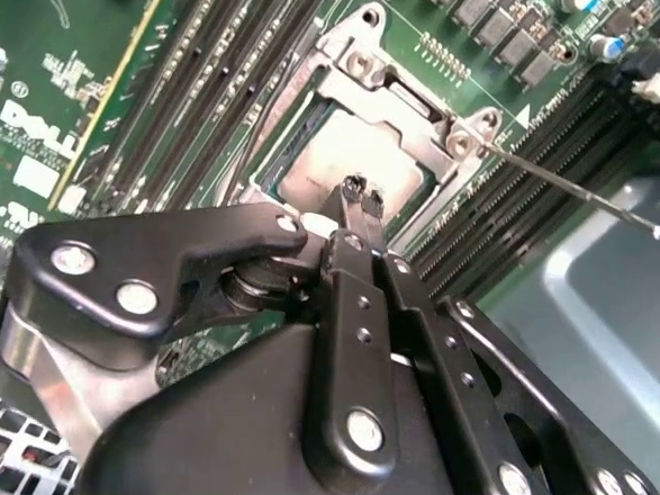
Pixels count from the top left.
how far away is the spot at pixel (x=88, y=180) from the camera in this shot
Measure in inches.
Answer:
Approx. 6.0 inches.
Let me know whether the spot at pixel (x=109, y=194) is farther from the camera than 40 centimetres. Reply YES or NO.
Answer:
NO.
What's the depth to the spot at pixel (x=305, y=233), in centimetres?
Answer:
Approx. 11.5 centimetres.
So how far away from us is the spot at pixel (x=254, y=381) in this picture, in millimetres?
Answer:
Approx. 71 millimetres.
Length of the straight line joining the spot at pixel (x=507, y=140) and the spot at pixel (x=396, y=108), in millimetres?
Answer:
Approx. 46 millimetres.
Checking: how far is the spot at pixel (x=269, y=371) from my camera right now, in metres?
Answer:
Approx. 0.074 metres.
